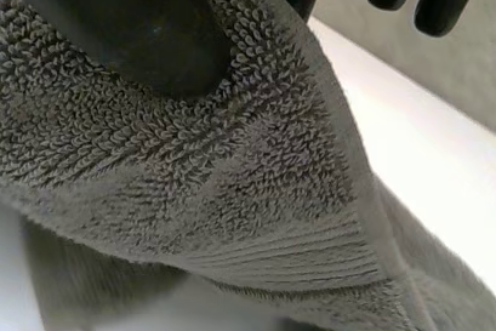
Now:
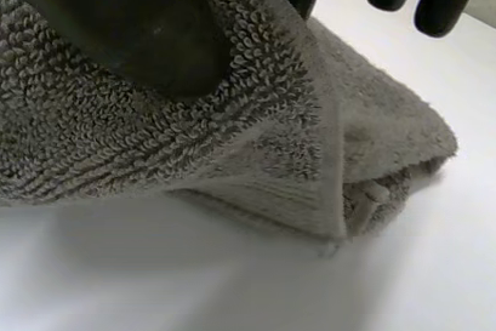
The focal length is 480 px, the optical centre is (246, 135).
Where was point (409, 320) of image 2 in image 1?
out of view
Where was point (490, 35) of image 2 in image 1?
out of view
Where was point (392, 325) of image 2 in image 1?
out of view
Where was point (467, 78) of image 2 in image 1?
out of view
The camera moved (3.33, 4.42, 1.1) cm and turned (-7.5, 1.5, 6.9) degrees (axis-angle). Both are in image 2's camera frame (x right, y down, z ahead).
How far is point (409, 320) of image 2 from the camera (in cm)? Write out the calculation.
Match in image 1: out of view, so can't triangulate
Depth by eye: about 31.5 cm
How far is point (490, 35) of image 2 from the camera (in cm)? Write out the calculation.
Match in image 1: out of view, so can't triangulate
Depth by eye: about 60.1 cm
